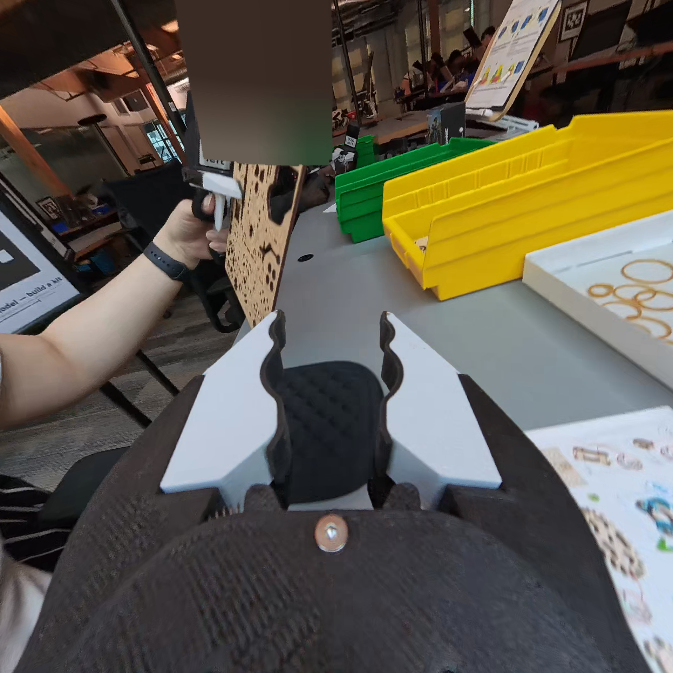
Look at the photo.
farther target (the green bin located at (364, 196), the white tray located at (568, 302)) = The green bin.
distance camera to pixel (68, 179) = 170.1 inches.
range to pixel (413, 51) = 188.4 inches.
distance from camera to pixel (343, 405) = 9.1 inches.
pixel (468, 104) range from camera = 36.7 inches.
range to pixel (417, 10) = 166.7 inches.
pixel (181, 220) depth = 14.5 inches.
